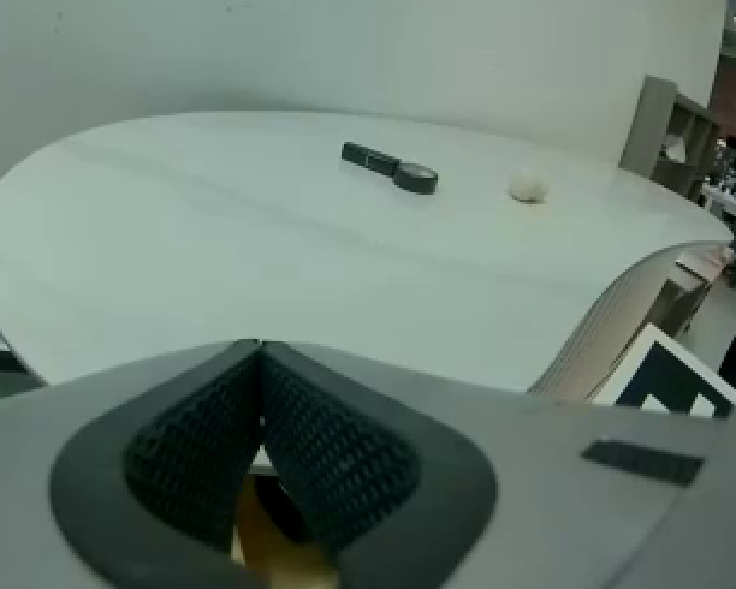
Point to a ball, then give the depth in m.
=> (530,186), 0.432 m
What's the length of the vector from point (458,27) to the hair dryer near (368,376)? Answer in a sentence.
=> I'd need a view that shows the hair dryer, and this one doesn't.
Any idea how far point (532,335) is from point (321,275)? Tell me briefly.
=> ~0.145 m
